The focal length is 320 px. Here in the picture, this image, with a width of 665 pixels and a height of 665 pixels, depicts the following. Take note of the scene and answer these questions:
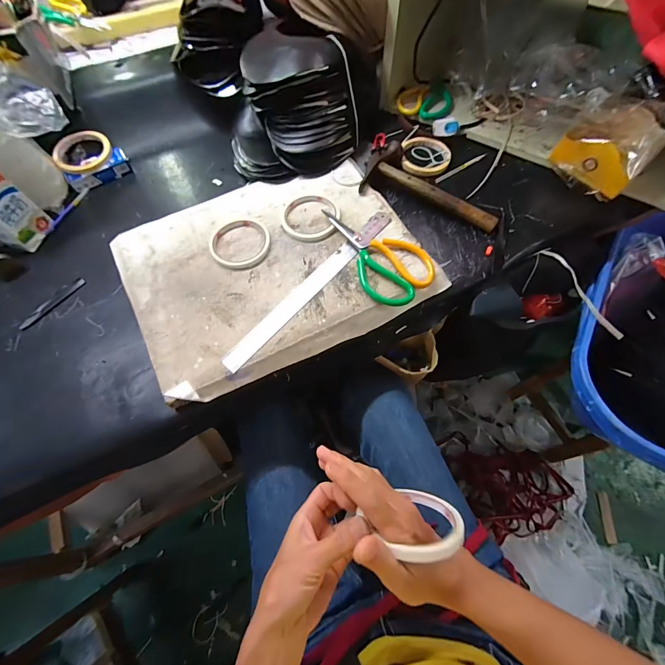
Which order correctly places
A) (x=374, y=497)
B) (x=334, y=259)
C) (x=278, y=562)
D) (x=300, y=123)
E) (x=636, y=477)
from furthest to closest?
1. (x=636, y=477)
2. (x=300, y=123)
3. (x=334, y=259)
4. (x=278, y=562)
5. (x=374, y=497)

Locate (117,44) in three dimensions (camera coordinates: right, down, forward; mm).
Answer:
(-435, -583, 654)

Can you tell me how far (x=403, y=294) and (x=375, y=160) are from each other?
254 mm

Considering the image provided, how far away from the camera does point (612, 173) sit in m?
0.493

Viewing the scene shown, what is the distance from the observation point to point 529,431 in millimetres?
997

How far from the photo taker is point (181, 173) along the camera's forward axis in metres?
0.608

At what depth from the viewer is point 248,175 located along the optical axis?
0.564 meters

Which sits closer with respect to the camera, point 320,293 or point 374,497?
point 374,497

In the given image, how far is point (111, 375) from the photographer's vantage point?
1.402ft

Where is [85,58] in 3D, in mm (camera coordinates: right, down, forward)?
(-474, -524, 618)

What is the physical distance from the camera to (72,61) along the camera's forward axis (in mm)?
609

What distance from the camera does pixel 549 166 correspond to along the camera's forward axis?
1.800ft

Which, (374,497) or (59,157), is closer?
(374,497)

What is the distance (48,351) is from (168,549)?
80.6 centimetres

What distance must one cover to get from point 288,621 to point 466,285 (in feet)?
1.429

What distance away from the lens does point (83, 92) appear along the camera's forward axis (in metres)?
0.592

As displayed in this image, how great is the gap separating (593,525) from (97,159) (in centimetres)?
146.7

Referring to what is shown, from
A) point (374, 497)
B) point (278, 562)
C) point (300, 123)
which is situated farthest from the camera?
point (300, 123)

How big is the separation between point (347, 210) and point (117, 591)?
110.0cm

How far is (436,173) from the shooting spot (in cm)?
57.0

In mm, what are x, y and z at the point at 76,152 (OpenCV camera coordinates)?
(-471, -331, 595)

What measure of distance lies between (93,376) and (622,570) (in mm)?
1319

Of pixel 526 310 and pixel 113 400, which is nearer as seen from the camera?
pixel 113 400
